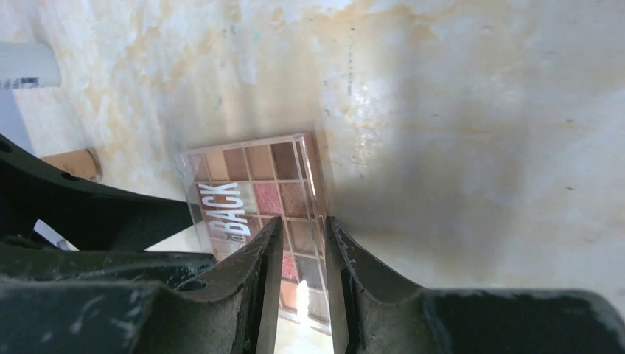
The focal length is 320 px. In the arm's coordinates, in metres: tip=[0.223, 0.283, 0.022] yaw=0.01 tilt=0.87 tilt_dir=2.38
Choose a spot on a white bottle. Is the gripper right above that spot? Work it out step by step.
White bottle: pixel (29, 66)
Going straight down, the gripper lands at: (314, 218)
Error right in the picture ≈ -0.333 m
Error up in the picture ≈ 0.073 m
Picture right, in the arm's axes = (cos(yaw), sin(yaw)) = (cos(0.01), sin(0.01)) = (1.000, 0.010)
Picture up, in the arm's axes = (-sin(yaw), cos(yaw)) = (-0.010, 1.000)
Move = error right * picture right + error up * picture up = -0.333 * (1.000, 0.010) + 0.073 * (-0.010, 1.000) = (-0.334, 0.070) m
New position = tip + move = (0.223, 0.283) + (-0.334, 0.070) = (-0.111, 0.353) m
Distance to move = sqrt((-0.334)^2 + 0.070^2) = 0.341 m
Lined up (within 0.02 m)? 0.341 >= 0.02, so no
